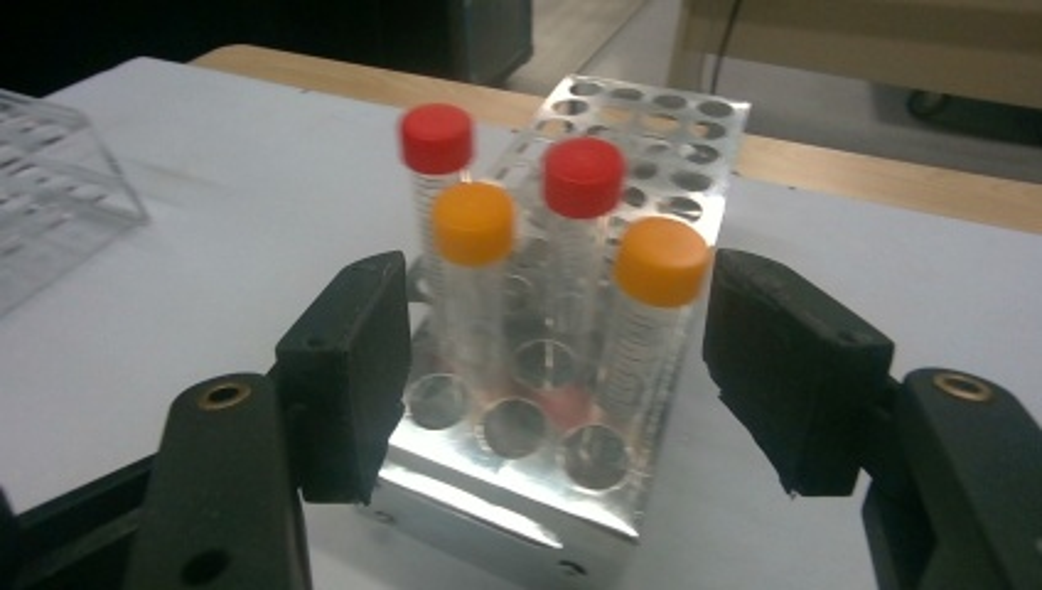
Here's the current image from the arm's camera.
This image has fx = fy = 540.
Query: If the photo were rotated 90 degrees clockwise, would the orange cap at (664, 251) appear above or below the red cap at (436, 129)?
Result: Below.
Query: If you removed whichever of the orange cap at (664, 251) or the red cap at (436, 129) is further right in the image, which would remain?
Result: The red cap.
